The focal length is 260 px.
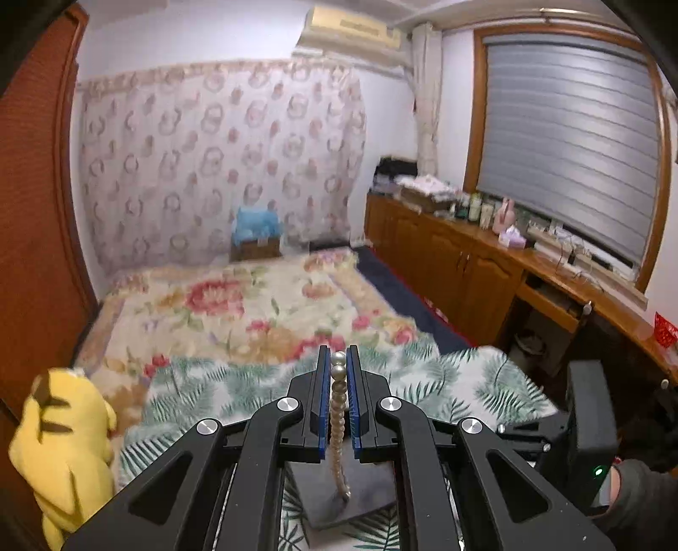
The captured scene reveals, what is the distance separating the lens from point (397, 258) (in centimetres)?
201.0

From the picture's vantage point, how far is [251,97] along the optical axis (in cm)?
143.1

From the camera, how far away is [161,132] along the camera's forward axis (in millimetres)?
1249

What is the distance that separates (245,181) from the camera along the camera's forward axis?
1751 mm

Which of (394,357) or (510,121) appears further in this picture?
(510,121)

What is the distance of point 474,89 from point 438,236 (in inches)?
49.60

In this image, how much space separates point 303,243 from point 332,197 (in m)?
0.460

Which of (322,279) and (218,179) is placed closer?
(322,279)

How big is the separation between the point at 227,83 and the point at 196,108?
283 millimetres

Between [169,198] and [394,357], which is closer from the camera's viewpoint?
[394,357]

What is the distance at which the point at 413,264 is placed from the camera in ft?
6.053

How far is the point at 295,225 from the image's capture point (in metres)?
2.068

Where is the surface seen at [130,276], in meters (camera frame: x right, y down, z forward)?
(-1.058, -0.061, 1.010)

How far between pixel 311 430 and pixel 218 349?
2.684ft

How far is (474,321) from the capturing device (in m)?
1.416

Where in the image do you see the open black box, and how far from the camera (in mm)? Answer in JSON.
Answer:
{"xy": [373, 487], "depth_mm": 232}

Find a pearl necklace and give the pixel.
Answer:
(337, 419)

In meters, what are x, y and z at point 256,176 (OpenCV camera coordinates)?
(-0.620, -0.843, 1.769)

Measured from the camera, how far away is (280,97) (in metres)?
1.513
